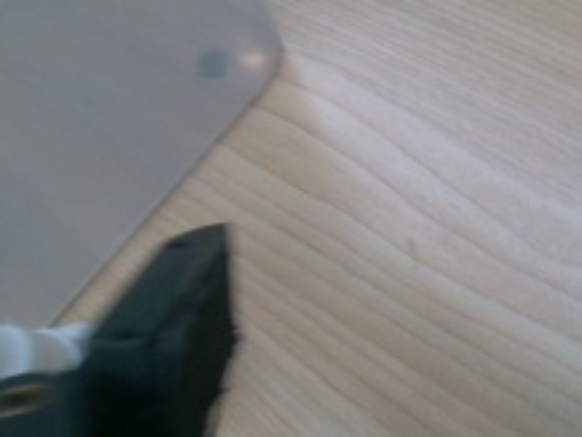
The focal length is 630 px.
What margin of depth does the surface at (285, 175) have over the surface at (123, 41)? (in meters) A rough figure will do.
=> 0.04 m
What margin of depth does the surface at (70, 18) have over the surface at (198, 261)?
A) 0.05 m B) 0.07 m
=> B
What margin of depth does the surface at (88, 273) have over the surface at (204, 360)?
A) 0.64 m B) 0.29 m C) 0.13 m D) 0.06 m
=> C
What's the camera depth reading for the surface at (317, 302)?
A) 0.19 m B) 0.35 m C) 0.63 m D) 0.10 m
=> A
How far is the surface at (285, 175) to the surface at (123, 41)?
A) 0.04 m B) 0.02 m C) 0.12 m D) 0.07 m
=> D
